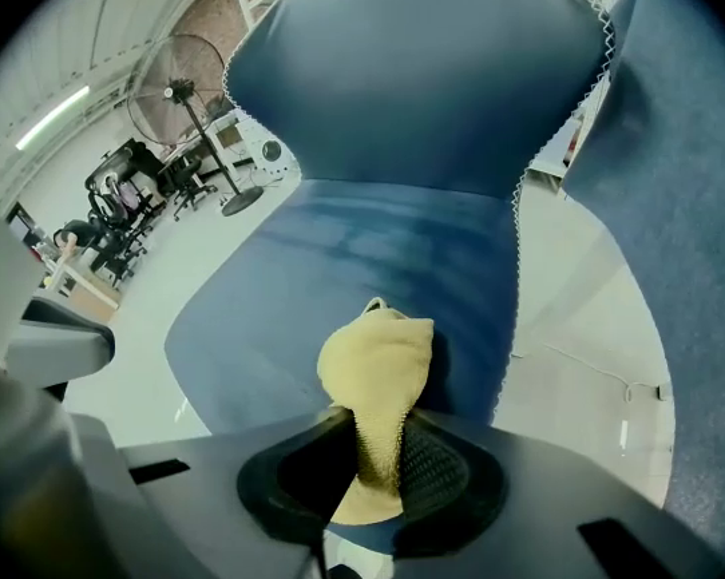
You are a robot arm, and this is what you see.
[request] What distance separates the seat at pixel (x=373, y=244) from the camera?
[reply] 217 mm
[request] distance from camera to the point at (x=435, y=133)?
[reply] 200 mm
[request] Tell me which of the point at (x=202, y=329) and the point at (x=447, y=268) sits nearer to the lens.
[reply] the point at (x=447, y=268)
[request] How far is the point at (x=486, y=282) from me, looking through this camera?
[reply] 165 mm
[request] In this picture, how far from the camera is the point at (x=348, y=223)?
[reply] 248 mm
